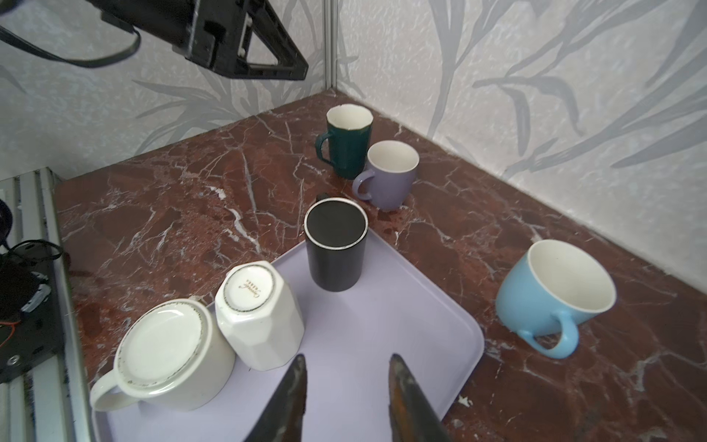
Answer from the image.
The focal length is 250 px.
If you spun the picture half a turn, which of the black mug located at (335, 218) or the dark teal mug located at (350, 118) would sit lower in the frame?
the dark teal mug
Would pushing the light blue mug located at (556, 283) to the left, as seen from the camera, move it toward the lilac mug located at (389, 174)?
yes
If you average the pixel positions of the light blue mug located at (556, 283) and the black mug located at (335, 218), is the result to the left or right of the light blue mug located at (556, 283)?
left
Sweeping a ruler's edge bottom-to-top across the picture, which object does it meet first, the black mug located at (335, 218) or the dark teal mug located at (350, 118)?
the black mug
